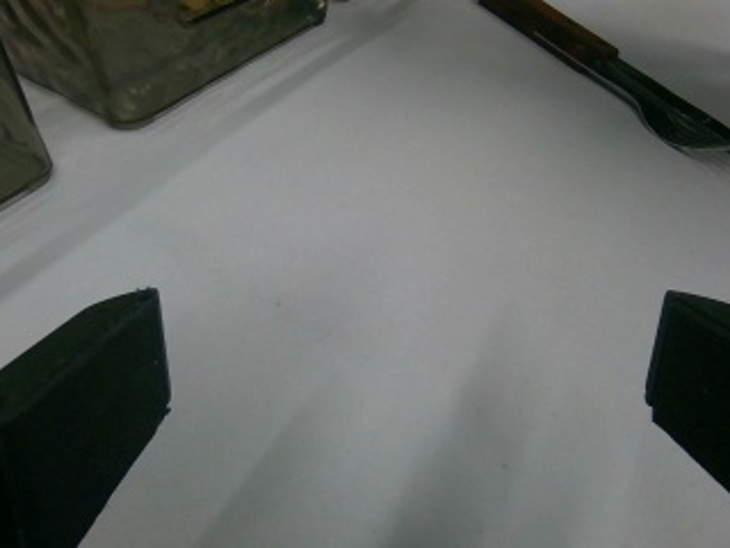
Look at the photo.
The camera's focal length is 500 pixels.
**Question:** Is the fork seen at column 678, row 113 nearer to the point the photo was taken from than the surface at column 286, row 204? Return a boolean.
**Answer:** false

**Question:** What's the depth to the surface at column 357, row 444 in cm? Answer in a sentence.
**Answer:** It's about 13 cm away.

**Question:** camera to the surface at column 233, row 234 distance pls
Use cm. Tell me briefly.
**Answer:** Around 17 cm.

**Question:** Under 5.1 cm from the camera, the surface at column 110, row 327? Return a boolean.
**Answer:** false

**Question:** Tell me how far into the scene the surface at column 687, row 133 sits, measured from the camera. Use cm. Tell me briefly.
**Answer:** Estimated at 25 cm.

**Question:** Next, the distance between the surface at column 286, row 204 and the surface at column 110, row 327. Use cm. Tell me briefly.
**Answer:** About 12 cm.

